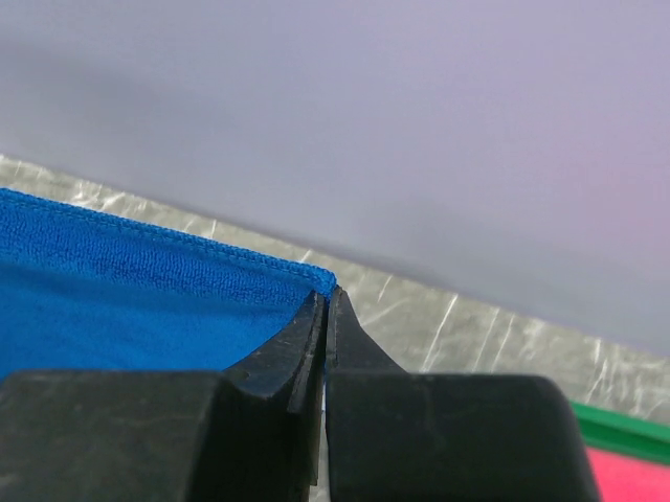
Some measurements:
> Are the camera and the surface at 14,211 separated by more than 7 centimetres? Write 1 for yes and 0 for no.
1
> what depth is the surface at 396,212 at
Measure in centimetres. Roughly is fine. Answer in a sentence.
The distance between the lens and the surface at 396,212 is 32 centimetres.
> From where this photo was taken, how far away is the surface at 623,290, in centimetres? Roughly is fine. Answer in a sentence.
Measured from the camera, the surface at 623,290 is 34 centimetres away.
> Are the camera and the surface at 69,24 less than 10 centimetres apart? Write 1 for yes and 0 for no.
0
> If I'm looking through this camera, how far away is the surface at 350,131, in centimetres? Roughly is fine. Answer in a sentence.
The estimated depth of the surface at 350,131 from the camera is 26 centimetres.
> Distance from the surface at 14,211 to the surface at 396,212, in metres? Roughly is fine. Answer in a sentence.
The actual distance between the surface at 396,212 and the surface at 14,211 is close to 0.24 metres.
